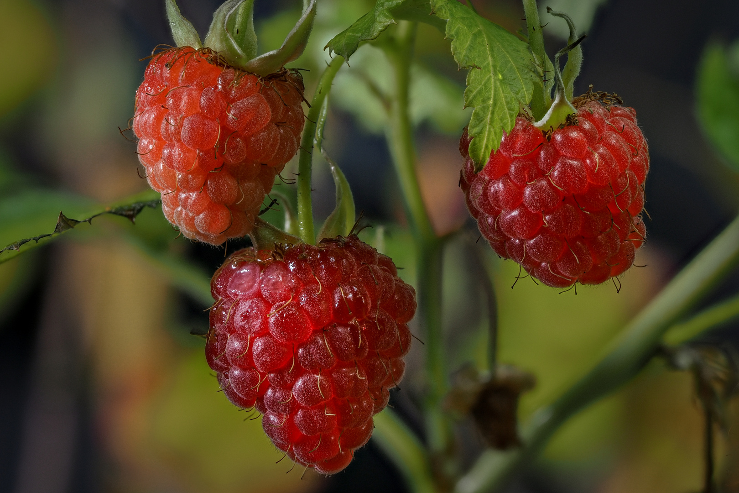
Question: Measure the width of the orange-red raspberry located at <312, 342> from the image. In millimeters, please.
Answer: 20 millimetres

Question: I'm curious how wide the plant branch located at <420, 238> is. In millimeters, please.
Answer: 3 millimetres

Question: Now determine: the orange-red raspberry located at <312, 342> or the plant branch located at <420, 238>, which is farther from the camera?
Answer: the plant branch

